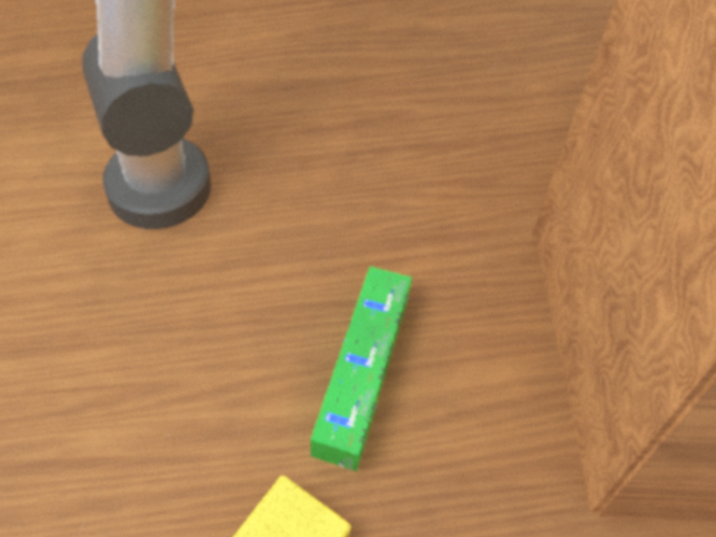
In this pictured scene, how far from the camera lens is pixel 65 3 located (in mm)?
1066

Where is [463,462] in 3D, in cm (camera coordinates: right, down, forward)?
(8.9, 16.7, 70.5)

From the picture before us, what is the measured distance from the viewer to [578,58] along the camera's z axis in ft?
3.367

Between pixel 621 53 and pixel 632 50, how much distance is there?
0.023 metres

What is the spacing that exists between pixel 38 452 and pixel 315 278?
315mm

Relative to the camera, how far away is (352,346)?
721 millimetres

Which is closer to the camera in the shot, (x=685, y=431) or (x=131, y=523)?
(x=685, y=431)

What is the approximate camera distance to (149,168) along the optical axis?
2.584 ft

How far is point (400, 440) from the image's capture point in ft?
2.337

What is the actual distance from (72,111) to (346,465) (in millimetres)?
563

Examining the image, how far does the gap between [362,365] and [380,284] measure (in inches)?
3.53

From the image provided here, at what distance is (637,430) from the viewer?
23.35 inches

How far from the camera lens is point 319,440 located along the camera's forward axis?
0.667 metres

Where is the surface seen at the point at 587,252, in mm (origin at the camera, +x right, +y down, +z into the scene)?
(191, -14, 697)

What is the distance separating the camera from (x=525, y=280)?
82.1 cm
